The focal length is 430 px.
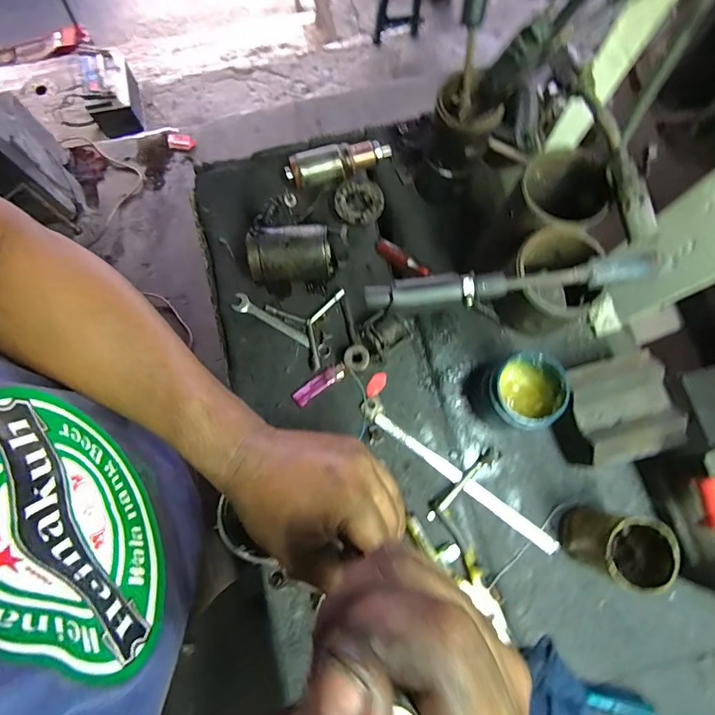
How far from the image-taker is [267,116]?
170.3cm

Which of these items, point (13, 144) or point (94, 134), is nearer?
point (13, 144)

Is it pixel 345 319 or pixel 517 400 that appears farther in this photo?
pixel 345 319

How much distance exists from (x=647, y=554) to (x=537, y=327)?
0.992 feet

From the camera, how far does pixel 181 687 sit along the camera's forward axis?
1.870 ft

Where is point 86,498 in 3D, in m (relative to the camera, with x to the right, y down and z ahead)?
(-0.173, 0.090, 0.272)

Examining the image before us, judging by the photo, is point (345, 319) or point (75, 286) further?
point (345, 319)

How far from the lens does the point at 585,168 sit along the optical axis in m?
0.43

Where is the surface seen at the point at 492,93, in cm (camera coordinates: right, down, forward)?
(13.1, -25.5, 41.2)

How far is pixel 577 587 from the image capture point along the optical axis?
1.794ft

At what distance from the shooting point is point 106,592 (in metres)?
0.25

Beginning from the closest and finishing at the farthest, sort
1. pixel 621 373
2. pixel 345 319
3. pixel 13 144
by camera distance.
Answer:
pixel 621 373 → pixel 345 319 → pixel 13 144

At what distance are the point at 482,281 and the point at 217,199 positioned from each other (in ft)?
1.57

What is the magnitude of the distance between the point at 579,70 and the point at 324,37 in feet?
7.73

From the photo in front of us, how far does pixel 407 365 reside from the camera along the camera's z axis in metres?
0.62

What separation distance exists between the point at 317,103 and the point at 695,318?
1626 mm

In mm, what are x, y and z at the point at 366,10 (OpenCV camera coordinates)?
(42, -1700, 2082)

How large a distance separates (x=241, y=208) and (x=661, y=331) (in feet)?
3.37

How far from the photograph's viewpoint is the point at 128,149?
1.62m

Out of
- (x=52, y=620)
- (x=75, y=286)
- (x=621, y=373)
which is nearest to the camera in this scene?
(x=52, y=620)

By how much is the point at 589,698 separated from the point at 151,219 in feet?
5.76

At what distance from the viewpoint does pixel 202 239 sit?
0.69 meters

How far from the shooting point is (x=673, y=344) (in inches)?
59.62
